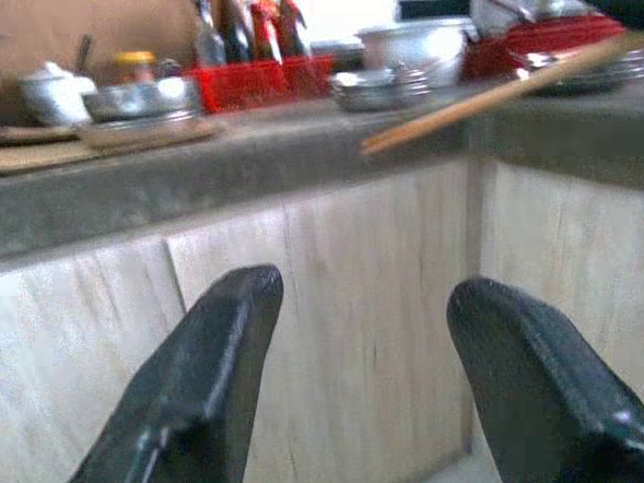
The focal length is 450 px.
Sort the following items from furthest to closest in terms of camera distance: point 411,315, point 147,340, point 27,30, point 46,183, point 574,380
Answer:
point 27,30
point 411,315
point 147,340
point 46,183
point 574,380

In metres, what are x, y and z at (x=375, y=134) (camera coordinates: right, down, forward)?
(0.076, -0.150, 0.629)

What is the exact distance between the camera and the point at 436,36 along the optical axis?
32.53 inches

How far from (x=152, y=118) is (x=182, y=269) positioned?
7.36 inches

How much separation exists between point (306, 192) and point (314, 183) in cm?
1.7

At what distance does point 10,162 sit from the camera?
50.6 cm

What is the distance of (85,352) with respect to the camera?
1.801ft

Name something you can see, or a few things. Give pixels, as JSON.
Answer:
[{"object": "thin wooden stick", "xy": [495, 90]}]

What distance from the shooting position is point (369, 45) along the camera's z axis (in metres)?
0.89

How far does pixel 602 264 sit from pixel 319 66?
64.4 centimetres

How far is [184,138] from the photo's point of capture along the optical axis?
0.55 meters

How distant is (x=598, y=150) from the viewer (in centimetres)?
53.4

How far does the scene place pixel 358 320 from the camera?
0.72 meters

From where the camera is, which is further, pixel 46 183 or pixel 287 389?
pixel 287 389

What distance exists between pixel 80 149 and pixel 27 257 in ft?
0.50

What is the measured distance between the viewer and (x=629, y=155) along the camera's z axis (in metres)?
0.50

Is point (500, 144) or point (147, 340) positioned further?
point (500, 144)

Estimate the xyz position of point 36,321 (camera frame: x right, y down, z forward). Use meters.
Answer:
(-0.323, 0.091, 0.514)
